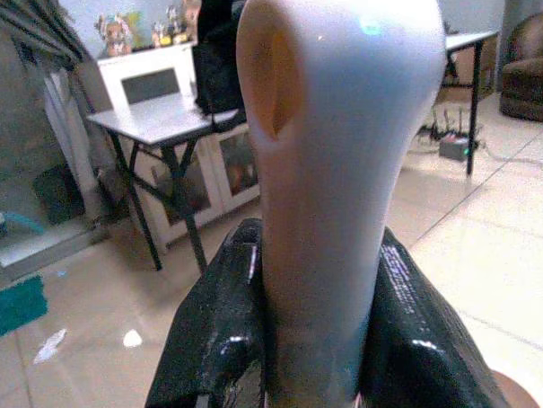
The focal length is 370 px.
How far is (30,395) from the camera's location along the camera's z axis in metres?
1.011

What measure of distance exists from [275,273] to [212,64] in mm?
895

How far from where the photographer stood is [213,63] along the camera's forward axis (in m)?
0.873

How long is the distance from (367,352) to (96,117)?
127.4cm

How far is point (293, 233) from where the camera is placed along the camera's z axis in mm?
56

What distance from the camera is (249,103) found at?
0.202 ft

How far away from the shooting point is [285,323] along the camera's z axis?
63mm

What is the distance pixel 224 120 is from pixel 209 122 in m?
0.036

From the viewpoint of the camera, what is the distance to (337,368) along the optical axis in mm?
65

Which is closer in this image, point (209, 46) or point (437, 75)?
point (437, 75)

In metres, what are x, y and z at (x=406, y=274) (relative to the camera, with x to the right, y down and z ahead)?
(0.025, 0.013, 0.066)

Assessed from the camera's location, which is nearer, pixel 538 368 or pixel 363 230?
pixel 363 230

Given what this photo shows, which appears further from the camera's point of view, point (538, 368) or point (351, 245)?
point (538, 368)

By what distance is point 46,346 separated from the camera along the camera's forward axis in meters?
1.157

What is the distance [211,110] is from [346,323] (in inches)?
34.73

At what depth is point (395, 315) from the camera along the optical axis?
0.198 ft

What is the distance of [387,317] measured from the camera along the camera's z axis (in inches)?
2.40

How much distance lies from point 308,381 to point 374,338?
0.015 m

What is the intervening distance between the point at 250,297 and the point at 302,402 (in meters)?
0.026

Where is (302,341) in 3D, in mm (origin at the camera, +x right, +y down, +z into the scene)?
(5, 24, 63)

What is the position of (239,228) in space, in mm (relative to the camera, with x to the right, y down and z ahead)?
(-7, 5, 79)
